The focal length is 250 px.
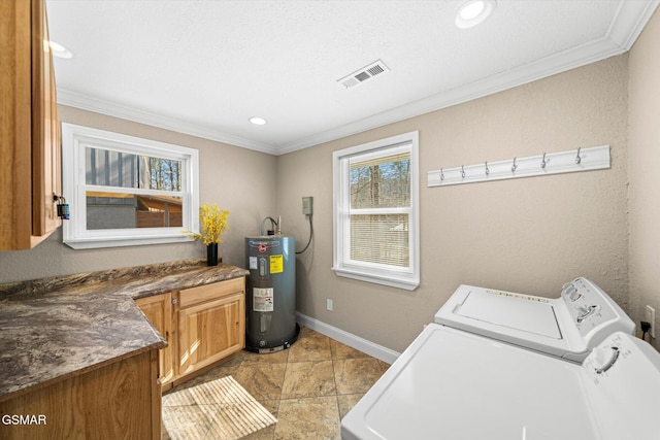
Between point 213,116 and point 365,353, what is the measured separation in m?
2.75

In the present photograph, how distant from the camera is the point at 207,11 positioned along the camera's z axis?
118 cm

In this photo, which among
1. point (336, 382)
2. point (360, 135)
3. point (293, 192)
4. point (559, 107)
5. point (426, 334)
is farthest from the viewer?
point (293, 192)

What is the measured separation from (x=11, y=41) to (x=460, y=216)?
2.24m

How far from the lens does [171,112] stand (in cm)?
228

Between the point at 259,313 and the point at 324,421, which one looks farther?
the point at 259,313

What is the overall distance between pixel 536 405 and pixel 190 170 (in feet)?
9.86

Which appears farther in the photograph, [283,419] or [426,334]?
[283,419]

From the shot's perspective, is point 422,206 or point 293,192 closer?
point 422,206

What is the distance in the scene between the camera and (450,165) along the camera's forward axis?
1.94 meters

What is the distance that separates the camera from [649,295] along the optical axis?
114cm

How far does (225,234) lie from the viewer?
9.32ft

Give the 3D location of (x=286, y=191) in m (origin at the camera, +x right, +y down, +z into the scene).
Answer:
(-0.58, -0.38, 3.26)

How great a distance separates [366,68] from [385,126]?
0.79 meters

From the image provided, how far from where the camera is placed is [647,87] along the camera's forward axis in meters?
1.15

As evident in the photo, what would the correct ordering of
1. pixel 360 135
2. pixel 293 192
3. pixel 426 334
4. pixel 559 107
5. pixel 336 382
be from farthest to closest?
pixel 293 192
pixel 360 135
pixel 336 382
pixel 559 107
pixel 426 334

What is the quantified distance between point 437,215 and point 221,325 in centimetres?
213

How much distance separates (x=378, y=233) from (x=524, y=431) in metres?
1.89

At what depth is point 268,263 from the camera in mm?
2533

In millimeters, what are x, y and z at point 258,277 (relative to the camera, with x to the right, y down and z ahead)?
(-734, 592, 2529)

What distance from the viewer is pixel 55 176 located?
120 cm

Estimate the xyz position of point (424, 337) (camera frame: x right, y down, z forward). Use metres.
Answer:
(0.44, 0.54, 1.14)

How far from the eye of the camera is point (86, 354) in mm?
963
